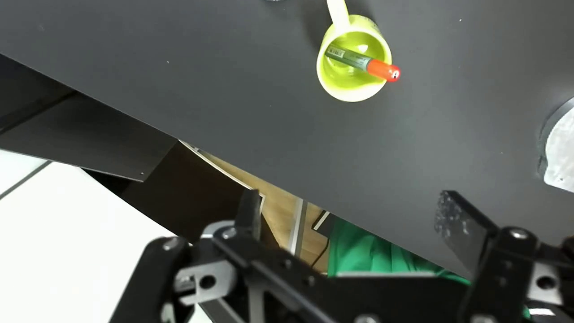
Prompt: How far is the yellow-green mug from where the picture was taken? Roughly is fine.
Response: approx. 0.44 m

